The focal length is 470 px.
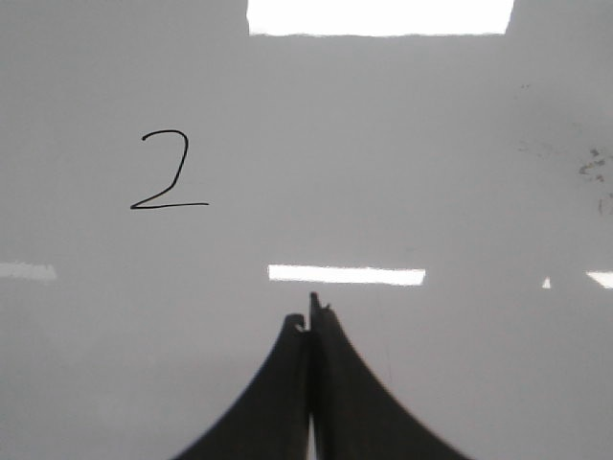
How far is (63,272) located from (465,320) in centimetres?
31.6

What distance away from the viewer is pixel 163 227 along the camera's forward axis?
1.252ft

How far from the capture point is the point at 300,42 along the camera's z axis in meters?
0.41

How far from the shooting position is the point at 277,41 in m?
0.41

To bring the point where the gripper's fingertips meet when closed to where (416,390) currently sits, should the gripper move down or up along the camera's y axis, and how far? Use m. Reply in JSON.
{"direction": "down", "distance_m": 0.097}

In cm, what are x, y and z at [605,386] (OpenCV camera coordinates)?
(22.6, 12.5, 35.6)

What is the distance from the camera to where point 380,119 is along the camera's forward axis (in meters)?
0.40

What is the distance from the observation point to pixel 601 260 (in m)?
0.37

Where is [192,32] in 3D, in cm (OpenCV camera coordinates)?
(-9.7, -16.3, 41.5)

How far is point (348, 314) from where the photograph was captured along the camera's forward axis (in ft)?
1.21

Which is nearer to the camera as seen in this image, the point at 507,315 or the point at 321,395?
the point at 321,395

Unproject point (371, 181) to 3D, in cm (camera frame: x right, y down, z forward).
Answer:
(5.5, -3.1, 38.8)

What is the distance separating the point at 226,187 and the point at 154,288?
0.323 ft

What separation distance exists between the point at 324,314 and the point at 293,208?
27.7cm

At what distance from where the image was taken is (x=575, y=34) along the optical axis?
411 mm

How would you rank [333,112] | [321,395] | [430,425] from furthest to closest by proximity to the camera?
[333,112] > [430,425] > [321,395]

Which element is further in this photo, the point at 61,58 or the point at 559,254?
the point at 61,58

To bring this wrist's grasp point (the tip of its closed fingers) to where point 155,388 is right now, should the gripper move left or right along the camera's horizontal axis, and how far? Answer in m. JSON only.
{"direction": "left", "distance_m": 0.115}

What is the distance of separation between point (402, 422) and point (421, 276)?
31.3cm

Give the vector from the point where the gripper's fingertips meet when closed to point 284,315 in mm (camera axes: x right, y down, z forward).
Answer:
(-18, 43, 251)

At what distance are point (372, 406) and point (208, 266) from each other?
1.030 feet

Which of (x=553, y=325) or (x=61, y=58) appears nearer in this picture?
(x=553, y=325)

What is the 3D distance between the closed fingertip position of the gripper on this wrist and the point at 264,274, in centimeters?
25.9

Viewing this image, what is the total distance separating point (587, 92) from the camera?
40.1 centimetres

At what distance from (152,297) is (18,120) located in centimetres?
19.2

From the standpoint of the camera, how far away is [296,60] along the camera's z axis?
40.9 centimetres

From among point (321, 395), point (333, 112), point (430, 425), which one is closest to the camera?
point (321, 395)
